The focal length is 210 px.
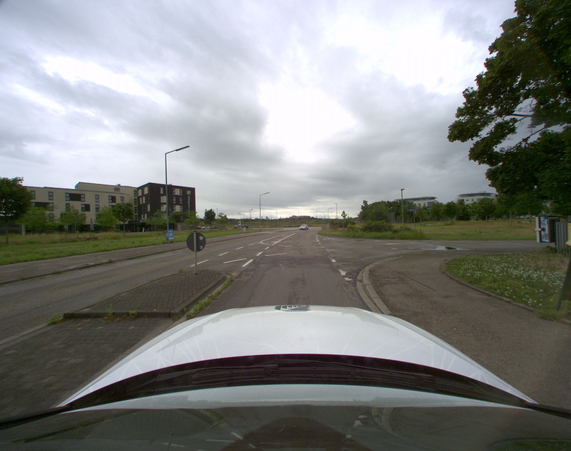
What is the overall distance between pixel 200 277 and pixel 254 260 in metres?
3.73

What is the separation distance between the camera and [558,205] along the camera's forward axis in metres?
7.79

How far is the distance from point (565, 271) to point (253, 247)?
14.5 meters

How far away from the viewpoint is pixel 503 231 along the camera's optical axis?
2348cm

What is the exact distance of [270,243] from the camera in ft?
60.2

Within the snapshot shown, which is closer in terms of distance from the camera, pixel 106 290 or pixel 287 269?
pixel 106 290

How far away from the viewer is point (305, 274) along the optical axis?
6.76 meters

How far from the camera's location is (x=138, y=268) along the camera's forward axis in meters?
8.23

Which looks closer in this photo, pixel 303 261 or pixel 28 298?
pixel 28 298

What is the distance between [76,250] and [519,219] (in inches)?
3680

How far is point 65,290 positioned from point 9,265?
295 inches

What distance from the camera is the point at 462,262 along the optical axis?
7.10 m

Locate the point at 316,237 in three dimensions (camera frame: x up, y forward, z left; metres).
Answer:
(-1.61, 25.53, -3.20)

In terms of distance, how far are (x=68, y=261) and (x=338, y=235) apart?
2495cm

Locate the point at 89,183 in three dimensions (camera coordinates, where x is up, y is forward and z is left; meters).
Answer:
(13.09, 68.80, 64.32)

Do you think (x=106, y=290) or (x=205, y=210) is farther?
(x=205, y=210)

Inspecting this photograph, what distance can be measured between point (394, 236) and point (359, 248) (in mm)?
10881

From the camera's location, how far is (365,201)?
41.3 metres

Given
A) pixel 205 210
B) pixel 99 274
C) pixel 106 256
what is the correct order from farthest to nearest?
pixel 205 210 > pixel 106 256 > pixel 99 274

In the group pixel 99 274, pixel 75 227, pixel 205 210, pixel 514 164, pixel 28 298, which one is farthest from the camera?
pixel 75 227

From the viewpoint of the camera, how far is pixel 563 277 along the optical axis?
2.97 m

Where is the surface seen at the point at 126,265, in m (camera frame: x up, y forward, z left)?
(-1.78, 9.41, 7.18)

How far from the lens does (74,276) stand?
7365mm
